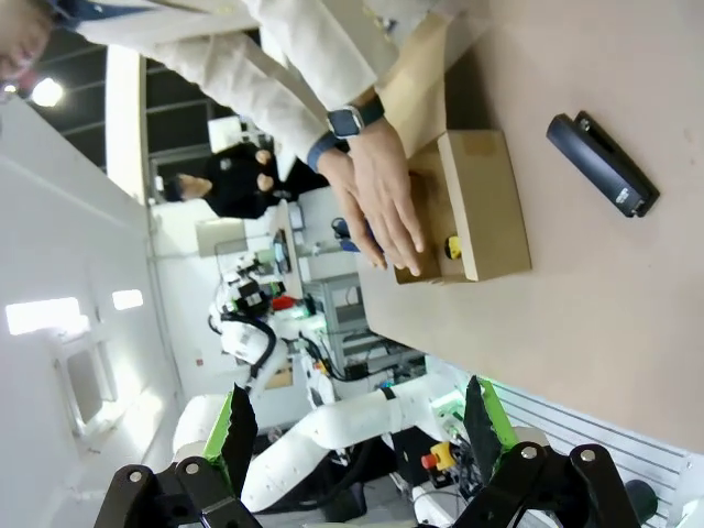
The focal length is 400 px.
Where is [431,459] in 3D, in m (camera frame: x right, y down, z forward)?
(0.223, 0.519, 1.030)

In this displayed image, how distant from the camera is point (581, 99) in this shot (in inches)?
13.08

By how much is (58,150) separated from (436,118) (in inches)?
132.34

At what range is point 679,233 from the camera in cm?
26.1

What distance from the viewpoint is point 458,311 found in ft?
2.192

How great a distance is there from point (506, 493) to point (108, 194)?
189.01 inches

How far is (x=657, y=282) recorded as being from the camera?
0.960ft

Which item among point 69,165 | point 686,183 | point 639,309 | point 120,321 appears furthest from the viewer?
point 120,321

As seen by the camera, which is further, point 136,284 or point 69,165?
point 136,284

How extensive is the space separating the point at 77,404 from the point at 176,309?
141.13 inches

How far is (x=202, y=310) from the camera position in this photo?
585.8 centimetres

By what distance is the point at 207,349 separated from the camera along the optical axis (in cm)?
582.5

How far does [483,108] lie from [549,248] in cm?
20.9

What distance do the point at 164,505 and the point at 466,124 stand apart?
1.871 ft

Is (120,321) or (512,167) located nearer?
(512,167)

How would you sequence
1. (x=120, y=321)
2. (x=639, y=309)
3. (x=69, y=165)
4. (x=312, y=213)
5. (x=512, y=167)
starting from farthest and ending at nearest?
(x=312, y=213) > (x=120, y=321) > (x=69, y=165) > (x=512, y=167) > (x=639, y=309)

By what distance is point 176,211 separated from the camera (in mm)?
5832

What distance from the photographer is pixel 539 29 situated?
35.1cm

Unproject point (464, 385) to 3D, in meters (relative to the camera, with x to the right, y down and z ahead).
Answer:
(0.276, 0.273, 0.933)

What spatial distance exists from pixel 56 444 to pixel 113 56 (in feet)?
20.632

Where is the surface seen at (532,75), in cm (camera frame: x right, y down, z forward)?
(20.7, -22.9, 38.7)

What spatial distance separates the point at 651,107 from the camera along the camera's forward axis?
0.841 feet

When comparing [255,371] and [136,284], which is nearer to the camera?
[255,371]
